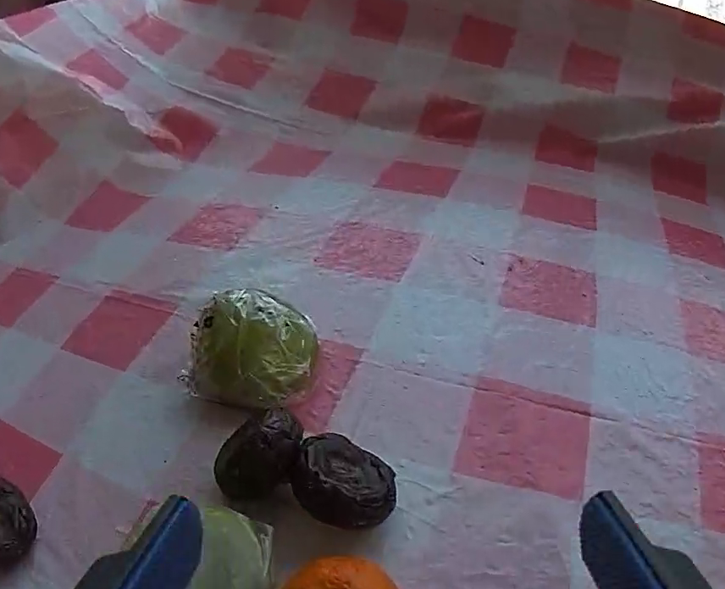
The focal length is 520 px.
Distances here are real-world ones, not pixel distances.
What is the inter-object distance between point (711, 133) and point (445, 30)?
28.8cm

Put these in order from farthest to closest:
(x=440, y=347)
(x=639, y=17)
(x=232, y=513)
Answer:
1. (x=639, y=17)
2. (x=440, y=347)
3. (x=232, y=513)

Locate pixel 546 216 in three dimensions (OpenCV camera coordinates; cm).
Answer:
(13.4, -6.0, 36.4)

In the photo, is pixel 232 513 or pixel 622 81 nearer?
pixel 232 513

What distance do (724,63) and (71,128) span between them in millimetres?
633

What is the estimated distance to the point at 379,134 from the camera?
0.477 m

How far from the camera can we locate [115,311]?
0.292 metres

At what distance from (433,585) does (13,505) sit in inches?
6.91

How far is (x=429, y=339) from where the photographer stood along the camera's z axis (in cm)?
26.4

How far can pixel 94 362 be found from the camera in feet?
0.847

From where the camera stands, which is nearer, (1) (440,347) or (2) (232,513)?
(2) (232,513)

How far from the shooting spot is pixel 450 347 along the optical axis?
0.849ft

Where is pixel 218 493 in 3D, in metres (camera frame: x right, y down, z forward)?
(-0.060, 0.080, 0.197)

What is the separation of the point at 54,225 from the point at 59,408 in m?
0.209

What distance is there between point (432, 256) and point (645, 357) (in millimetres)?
142

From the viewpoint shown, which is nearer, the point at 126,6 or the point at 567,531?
the point at 567,531

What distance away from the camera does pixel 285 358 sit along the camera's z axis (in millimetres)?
227

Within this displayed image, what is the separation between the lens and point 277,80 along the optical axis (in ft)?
1.653

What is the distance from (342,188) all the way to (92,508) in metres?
0.287

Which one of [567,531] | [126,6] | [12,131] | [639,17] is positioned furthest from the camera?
[126,6]

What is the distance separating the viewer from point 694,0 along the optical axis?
1.513 ft

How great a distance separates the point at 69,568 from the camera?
167 mm

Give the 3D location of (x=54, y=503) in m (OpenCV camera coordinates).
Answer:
(-0.140, 0.088, 0.190)
